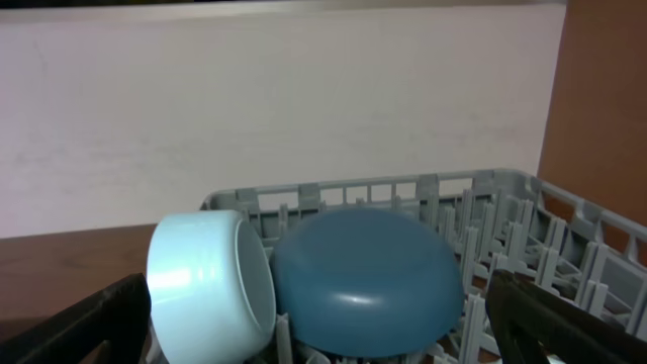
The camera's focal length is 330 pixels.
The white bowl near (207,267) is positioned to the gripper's left.
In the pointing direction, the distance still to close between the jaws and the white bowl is 3.1 in.
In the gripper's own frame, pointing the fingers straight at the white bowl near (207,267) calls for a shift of 2.6 in to the left and 2.1 in down.
